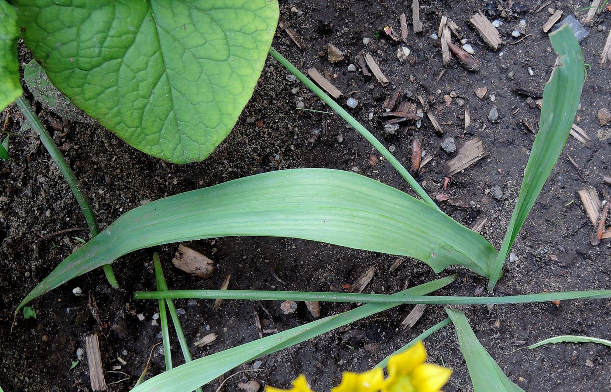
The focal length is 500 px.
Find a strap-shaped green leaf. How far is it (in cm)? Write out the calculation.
Location: (288, 216)
Edges: (20, 304), (478, 235)
Span in the image = √((478 − 20)² + (304 − 235)²) = 463 px
Actual span ≈ 20.9 cm
Depth = focal length × actual span ÷ span in the image = 500 × 20.9 ÷ 463 = 22.6 cm
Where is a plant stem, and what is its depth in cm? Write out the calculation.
Location: (67, 176)
Edges: (21, 97), (117, 286)
Span in the image = √((117 − 21)² + (286 − 97)²) = 212 px
Actual span ≈ 10.4 cm
Depth = focal length × actual span ÷ span in the image = 500 × 10.4 ÷ 212 = 24.5 cm
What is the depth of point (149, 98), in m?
0.20
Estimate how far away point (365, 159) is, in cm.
28.9
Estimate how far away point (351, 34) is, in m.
0.29
